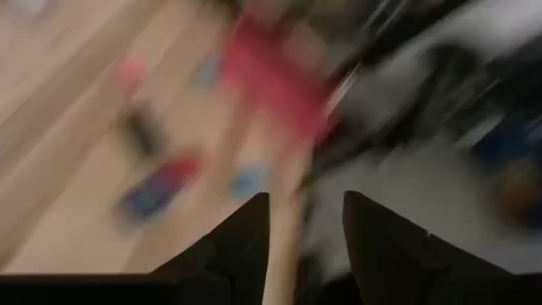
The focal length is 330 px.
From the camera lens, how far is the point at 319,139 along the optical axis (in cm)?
73.4

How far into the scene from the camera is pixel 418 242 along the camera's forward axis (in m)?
0.070

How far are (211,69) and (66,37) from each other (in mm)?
214

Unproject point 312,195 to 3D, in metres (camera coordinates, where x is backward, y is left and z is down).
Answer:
(-0.604, -0.076, 0.079)

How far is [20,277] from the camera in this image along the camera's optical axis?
0.118 ft

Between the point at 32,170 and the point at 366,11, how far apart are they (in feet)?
2.012

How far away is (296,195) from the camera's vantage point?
0.576 metres

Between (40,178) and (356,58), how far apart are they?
0.605 metres

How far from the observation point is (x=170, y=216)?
0.397m

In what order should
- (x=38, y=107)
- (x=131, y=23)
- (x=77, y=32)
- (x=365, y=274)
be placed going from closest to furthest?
(x=365, y=274), (x=38, y=107), (x=77, y=32), (x=131, y=23)

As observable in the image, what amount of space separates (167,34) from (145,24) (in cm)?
3.4

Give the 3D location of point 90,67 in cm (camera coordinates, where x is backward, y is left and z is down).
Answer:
(-40.5, 21.9, -10.4)

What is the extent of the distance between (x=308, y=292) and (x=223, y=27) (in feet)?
1.611

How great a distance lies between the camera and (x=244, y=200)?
19.27 inches

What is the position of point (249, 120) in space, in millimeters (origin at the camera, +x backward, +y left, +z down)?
(-570, 37, -55)

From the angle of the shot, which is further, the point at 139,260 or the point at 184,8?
the point at 184,8

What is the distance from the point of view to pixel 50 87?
36.1 cm

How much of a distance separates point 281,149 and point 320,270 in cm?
21.5

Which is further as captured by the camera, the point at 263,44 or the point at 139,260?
the point at 263,44

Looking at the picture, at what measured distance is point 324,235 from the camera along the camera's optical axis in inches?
22.35

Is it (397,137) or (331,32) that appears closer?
(331,32)

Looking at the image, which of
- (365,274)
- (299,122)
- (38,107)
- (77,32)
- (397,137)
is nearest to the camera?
(365,274)

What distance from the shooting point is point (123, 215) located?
36.0 centimetres
